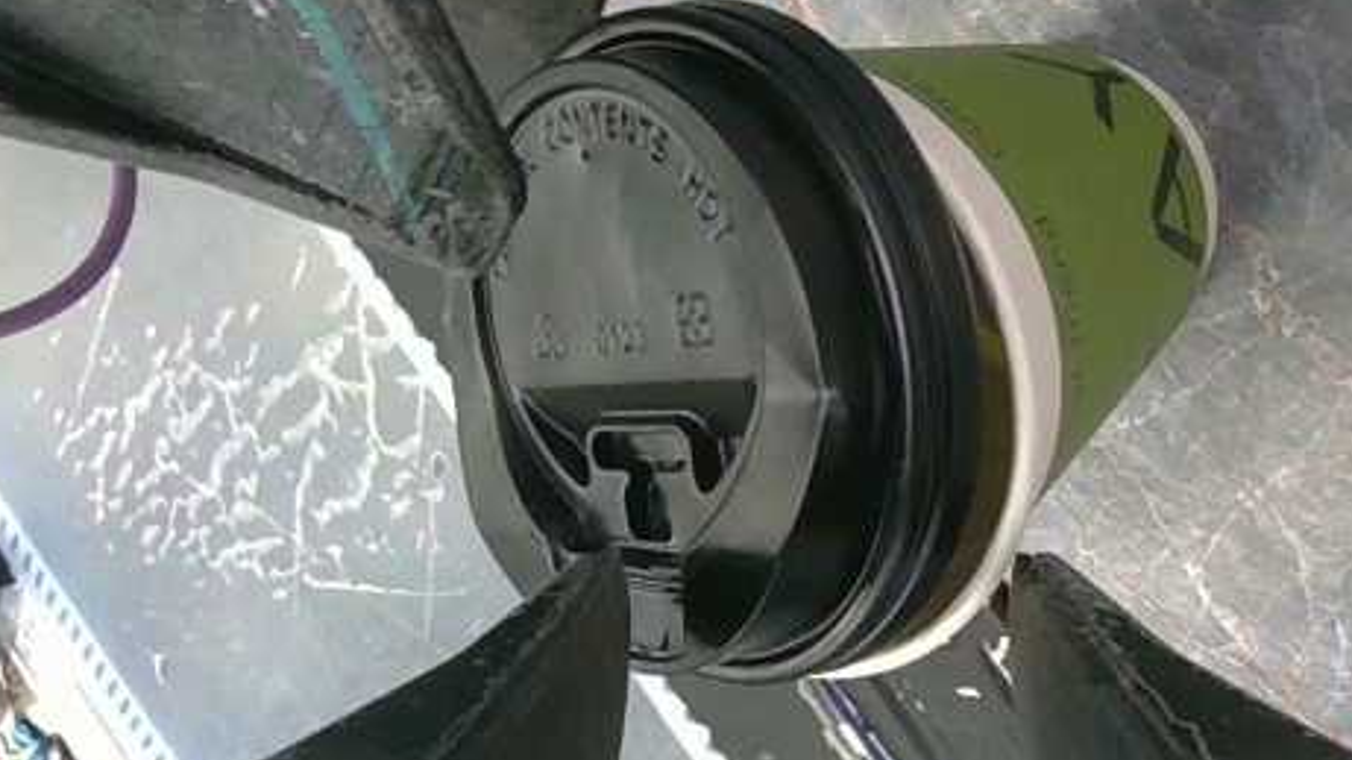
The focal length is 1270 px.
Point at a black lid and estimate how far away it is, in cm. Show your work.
Location: (711, 330)
Edges: (714, 4), (714, 673)
Apparent size = 673 - 4 = 669 px
Real size: about 7.9 cm
Distance from the camera = focal length * real size / apparent size = 1270 * 7.9 / 669 = 15.0 cm
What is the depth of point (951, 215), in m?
0.141
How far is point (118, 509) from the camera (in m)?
0.545
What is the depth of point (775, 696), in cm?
34.7
